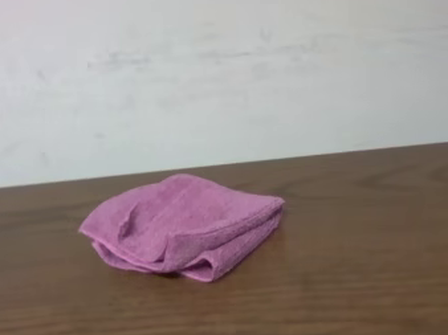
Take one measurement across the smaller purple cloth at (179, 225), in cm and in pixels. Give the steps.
True size ≈ 18.0 cm
Endpoints: (91, 212), (264, 238)
Size in the image = √((264 − 91)² + (238 − 212)²) = 175 px
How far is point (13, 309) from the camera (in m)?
0.380
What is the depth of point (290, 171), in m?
0.592
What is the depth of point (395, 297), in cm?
36.4
